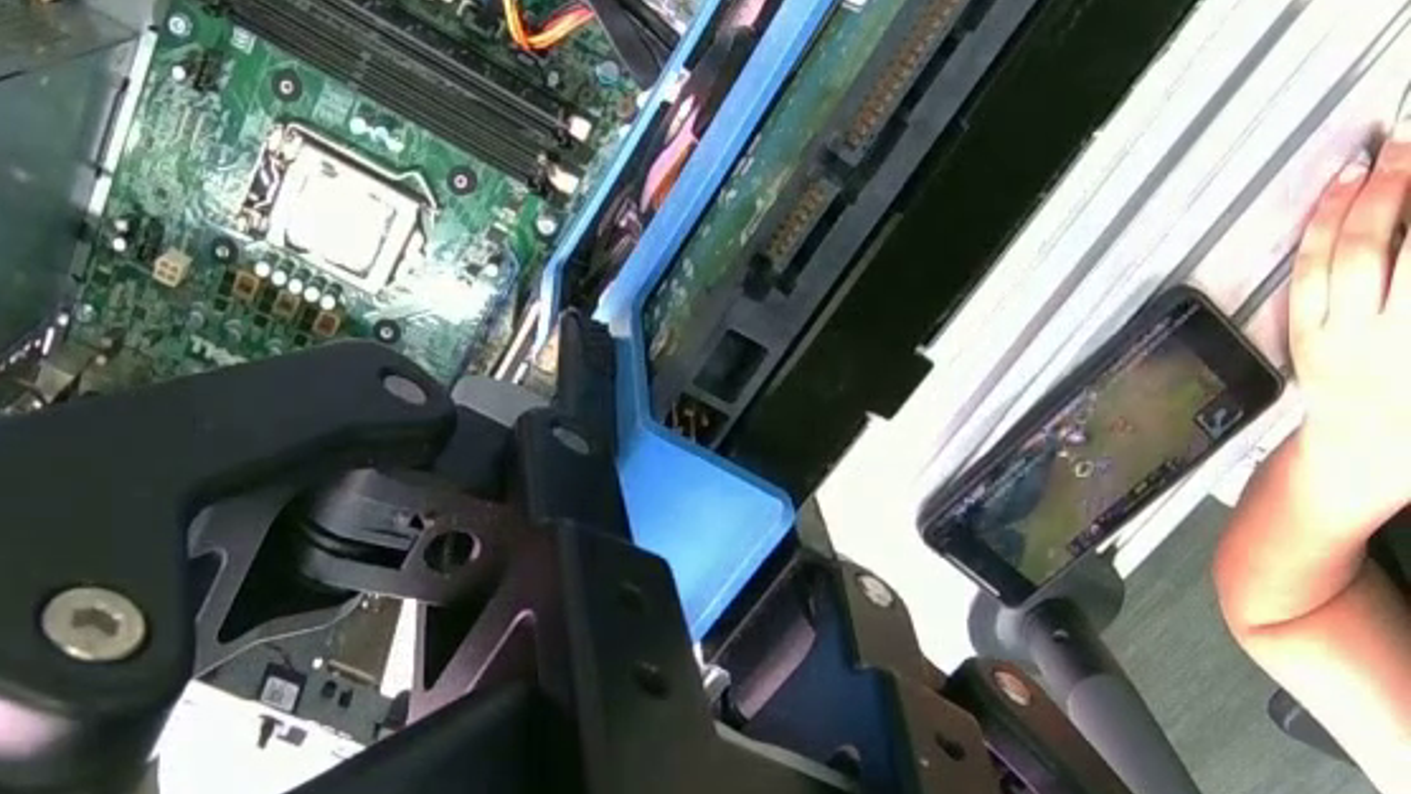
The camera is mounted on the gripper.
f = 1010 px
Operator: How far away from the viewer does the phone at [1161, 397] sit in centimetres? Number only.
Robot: 46
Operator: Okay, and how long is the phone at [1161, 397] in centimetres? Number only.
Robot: 16
